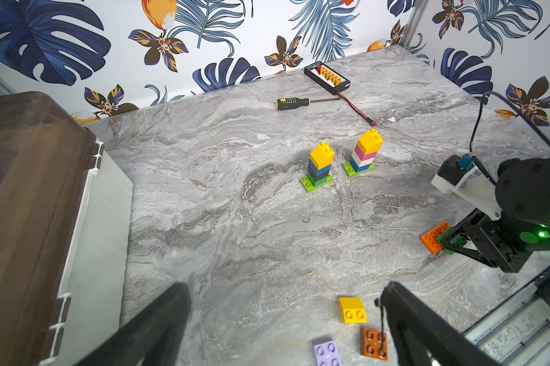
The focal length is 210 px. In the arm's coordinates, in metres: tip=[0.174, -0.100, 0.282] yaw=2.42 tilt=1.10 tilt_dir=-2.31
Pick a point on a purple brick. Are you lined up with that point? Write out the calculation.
Purple brick: pixel (325, 351)
Spot straight below the gripper: (281, 326)
Error right in the image ≈ 0.061 m
Error up in the image ≈ -0.028 m
Image right, in the arm's axes = (cos(yaw), sin(yaw)) = (cos(2.42), sin(2.42)) = (-0.751, 0.661)
Image up, in the arm's axes = (-sin(yaw), cos(yaw)) = (-0.661, -0.751)
Move = error right * image right + error up * image up = 0.061 * (-0.751, 0.661) + (-0.028) * (-0.661, -0.751) = (-0.027, 0.061) m
Goal = tip + move = (0.174, -0.100) + (-0.027, 0.061) = (0.147, -0.039) m
Distance to move = sqrt((-0.027)^2 + 0.061^2) = 0.067 m
Lined up (within 0.02 m)? 0.067 >= 0.02, so no
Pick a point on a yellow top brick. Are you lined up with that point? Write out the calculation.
Yellow top brick: pixel (321, 156)
Spot straight below the gripper: (281, 326)
Error right in the image ≈ 0.071 m
Error up in the image ≈ 0.241 m
Image right, in the arm's axes = (cos(yaw), sin(yaw)) = (cos(2.42), sin(2.42)) = (-0.751, 0.661)
Image up, in the arm's axes = (-sin(yaw), cos(yaw)) = (-0.661, -0.751)
Move = error right * image right + error up * image up = 0.071 * (-0.751, 0.661) + 0.241 * (-0.661, -0.751) = (-0.213, -0.134) m
Goal = tip + move = (0.174, -0.100) + (-0.213, -0.134) = (-0.039, -0.234) m
Distance to move = sqrt((-0.213)^2 + (-0.134)^2) = 0.252 m
Lined up (within 0.02 m)? 0.252 >= 0.02, so no
